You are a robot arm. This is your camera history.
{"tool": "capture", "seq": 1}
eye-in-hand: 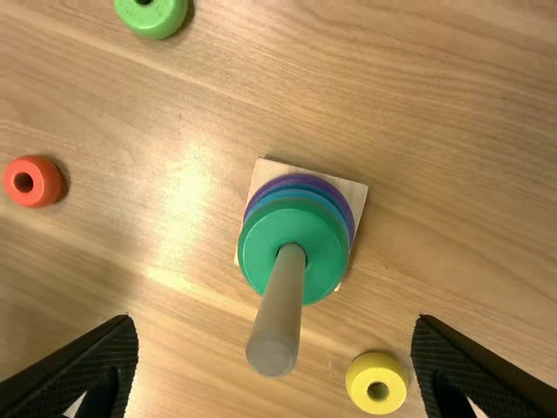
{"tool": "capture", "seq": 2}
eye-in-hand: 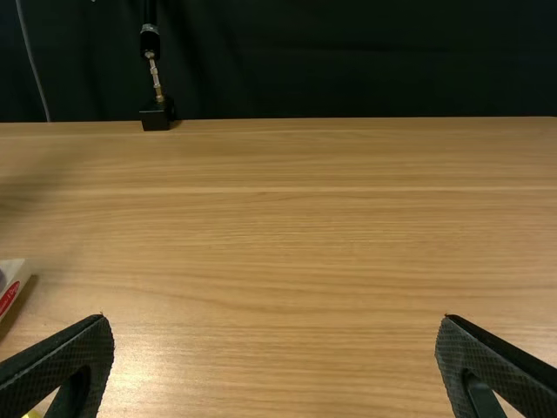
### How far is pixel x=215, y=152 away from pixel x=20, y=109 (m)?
Roughly 0.566 meters.

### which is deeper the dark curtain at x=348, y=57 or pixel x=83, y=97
Pixel x=83, y=97.

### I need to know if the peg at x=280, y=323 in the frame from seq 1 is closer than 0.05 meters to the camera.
No.

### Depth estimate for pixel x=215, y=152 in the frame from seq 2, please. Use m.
Roughly 0.503 meters.

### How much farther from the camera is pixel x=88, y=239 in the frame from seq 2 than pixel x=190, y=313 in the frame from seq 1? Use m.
0.058 meters.

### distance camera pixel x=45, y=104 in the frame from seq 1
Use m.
Roughly 0.277 meters.

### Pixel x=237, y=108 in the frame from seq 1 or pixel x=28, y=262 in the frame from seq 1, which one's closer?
Pixel x=237, y=108 in the frame from seq 1.

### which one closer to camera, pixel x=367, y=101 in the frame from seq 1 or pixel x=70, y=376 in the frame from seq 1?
Pixel x=70, y=376 in the frame from seq 1.

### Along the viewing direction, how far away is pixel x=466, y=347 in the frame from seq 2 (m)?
Roughly 0.080 meters.

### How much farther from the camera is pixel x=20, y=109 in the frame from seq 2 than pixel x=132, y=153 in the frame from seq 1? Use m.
0.479 meters.

